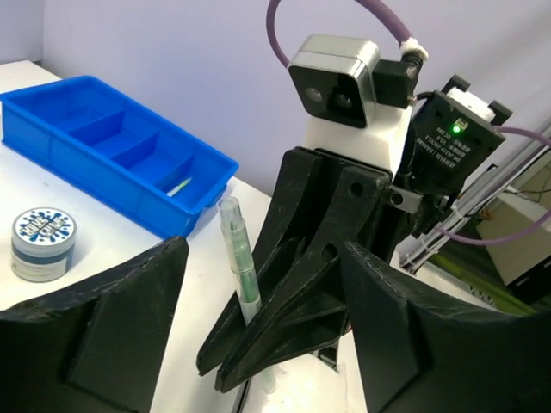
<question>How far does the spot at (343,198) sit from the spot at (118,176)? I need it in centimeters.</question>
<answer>That's roughly 43.5 centimeters.</answer>
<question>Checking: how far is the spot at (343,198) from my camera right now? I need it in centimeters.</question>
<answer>Roughly 16.7 centimeters.</answer>
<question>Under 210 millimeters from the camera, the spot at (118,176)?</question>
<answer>Nope</answer>
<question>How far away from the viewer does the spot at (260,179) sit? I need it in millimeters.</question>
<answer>Roughly 818 millimeters.</answer>
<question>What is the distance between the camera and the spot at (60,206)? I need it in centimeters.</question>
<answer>Roughly 50.5 centimeters.</answer>
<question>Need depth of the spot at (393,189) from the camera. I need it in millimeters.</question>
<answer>It's 172 millimeters away.</answer>
